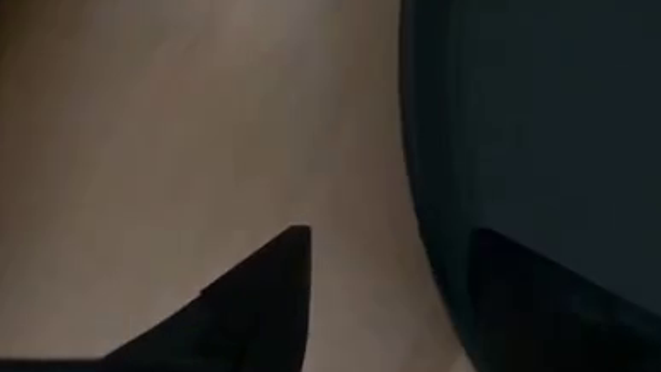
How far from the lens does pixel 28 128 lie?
113mm

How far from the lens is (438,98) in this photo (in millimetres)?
109

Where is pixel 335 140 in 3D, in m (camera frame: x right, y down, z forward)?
(0.001, -0.011, 0.128)

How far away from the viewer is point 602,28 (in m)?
0.115

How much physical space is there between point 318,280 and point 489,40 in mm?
68

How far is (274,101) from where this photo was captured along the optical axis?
0.124 metres

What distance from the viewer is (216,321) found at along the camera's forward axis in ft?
0.219

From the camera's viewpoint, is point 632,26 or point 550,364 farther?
point 632,26

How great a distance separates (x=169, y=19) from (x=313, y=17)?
1.24 inches

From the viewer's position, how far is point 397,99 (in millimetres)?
129

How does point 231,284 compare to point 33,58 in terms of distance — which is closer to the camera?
point 231,284

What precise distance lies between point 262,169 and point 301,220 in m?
0.015

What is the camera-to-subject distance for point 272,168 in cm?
12.6

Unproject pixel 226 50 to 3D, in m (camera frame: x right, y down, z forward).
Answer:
(-0.023, -0.030, 0.120)

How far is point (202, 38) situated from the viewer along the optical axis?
0.119 metres

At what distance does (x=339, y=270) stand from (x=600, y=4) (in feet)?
0.275

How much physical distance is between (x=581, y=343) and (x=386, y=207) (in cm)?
7.1

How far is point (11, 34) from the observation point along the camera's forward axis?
0.109 metres

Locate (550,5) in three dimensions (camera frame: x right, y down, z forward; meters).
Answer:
(0.046, -0.038, 0.113)

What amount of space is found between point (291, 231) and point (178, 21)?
5.3cm

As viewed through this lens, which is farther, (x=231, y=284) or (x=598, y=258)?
(x=598, y=258)
